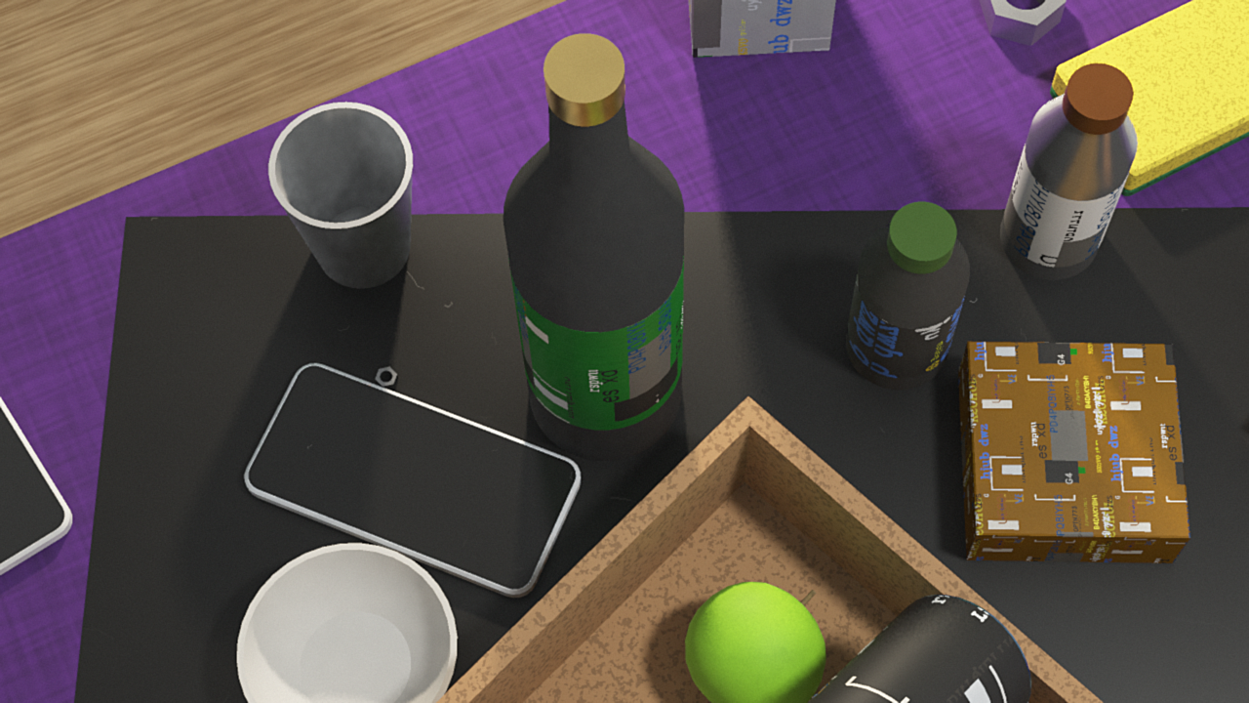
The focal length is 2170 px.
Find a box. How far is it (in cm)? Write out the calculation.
Location: (1071, 452)
Opposite edges: (962, 452), (1182, 452)
Apparent span = 1182 - 962 = 220 px
True span ≈ 10.2 cm
Depth = focal length * true span / apparent span = 2170 * 10.2 / 220 = 100.6 cm
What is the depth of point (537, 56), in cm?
115.6
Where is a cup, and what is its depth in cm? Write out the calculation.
Location: (344, 186)
Opposite edges: (275, 195), (411, 195)
Apparent span = 411 - 275 = 136 px
True span ≈ 6.6 cm
Depth = focal length * true span / apparent span = 2170 * 6.6 / 136 = 105.3 cm
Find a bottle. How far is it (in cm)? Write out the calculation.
Location: (907, 298)
Opposite edges: (854, 284), (961, 306)
Apparent span = sqrt((961 - 854)^2 + (306 - 284)^2) = 109 px
True span ≈ 5.0 cm
Depth = focal length * true span / apparent span = 2170 * 5.0 / 109 = 99.5 cm
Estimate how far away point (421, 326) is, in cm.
109.1
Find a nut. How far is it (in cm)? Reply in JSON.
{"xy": [386, 372], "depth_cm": 107.8}
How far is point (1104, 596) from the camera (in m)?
1.027
